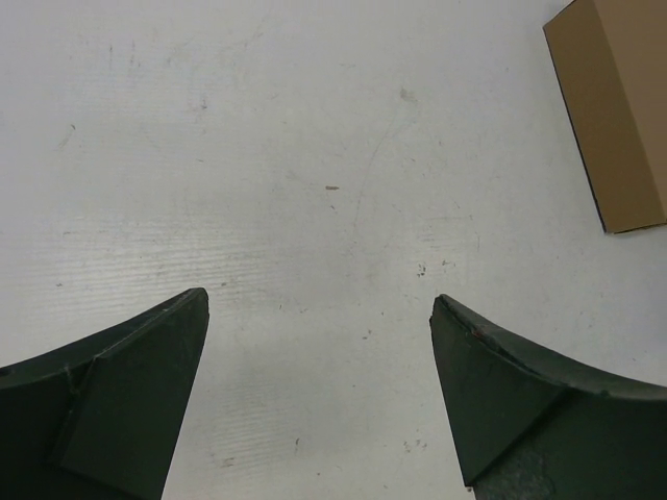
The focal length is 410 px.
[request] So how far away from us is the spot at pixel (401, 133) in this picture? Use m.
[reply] About 0.394 m from the camera.
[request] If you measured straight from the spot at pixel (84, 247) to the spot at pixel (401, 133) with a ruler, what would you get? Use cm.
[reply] Around 28.7 cm.
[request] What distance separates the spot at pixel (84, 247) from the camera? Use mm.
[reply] The camera is 288 mm from the spot at pixel (84, 247).
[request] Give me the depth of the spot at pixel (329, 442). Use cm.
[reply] Approximately 32.4 cm.
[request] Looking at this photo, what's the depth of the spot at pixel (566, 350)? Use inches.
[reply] Depth: 16.6 in.
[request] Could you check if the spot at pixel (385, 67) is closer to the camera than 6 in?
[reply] No.
